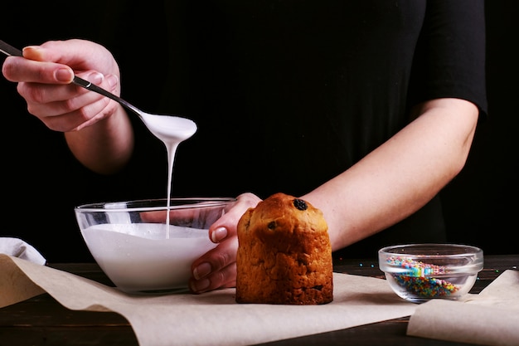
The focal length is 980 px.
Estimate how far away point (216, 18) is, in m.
1.337
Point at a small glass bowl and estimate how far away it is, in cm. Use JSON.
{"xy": [430, 270], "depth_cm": 89.6}
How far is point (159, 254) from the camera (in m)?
0.938
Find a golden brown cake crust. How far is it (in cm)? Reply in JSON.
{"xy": [283, 254], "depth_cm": 89.5}
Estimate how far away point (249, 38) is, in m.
1.325
